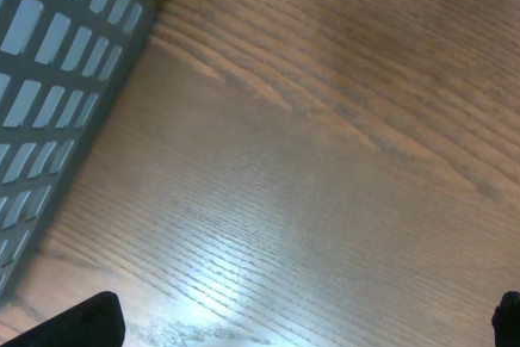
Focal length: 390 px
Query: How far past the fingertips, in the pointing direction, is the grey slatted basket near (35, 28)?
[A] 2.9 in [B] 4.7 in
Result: [B]
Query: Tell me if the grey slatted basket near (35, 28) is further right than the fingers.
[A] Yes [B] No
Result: [B]
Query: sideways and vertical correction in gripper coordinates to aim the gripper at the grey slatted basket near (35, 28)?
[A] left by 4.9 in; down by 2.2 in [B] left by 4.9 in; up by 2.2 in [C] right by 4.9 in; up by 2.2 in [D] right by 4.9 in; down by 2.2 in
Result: [B]
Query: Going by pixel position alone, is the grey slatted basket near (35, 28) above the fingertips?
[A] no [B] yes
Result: [B]
